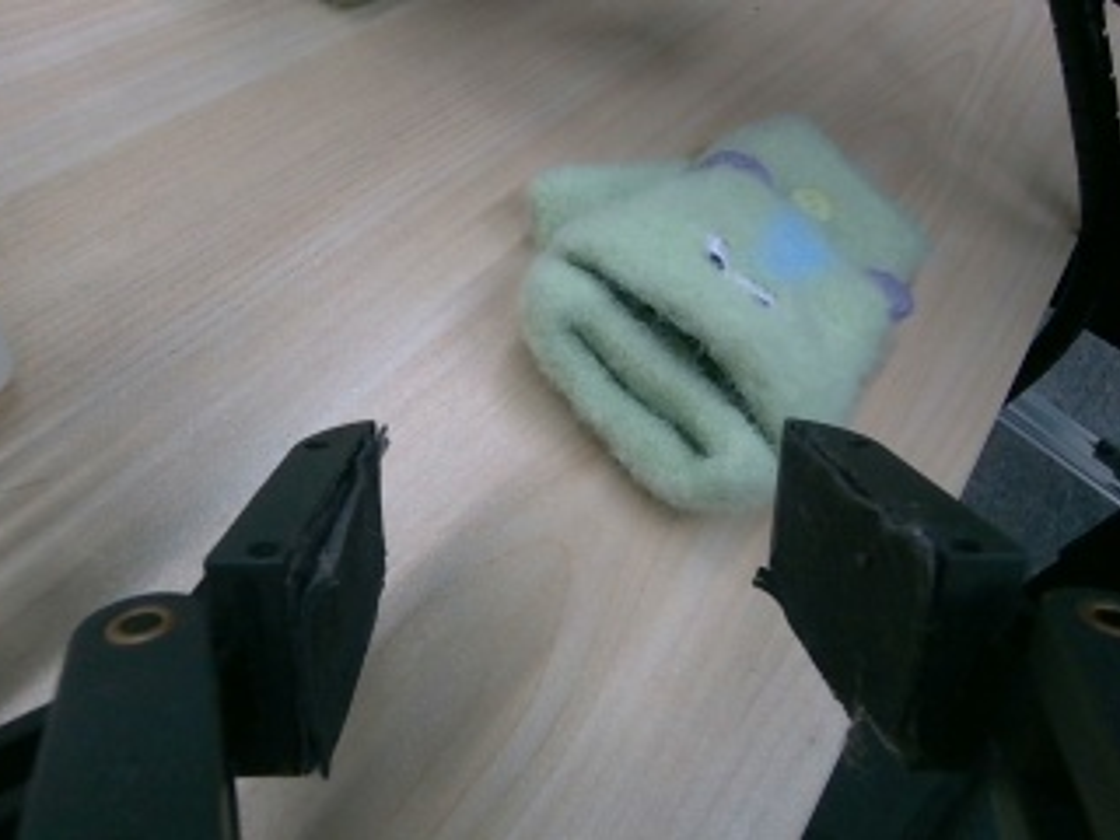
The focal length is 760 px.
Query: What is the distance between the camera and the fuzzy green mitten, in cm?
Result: 14.3 centimeters.
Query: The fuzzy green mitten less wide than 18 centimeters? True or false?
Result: True.
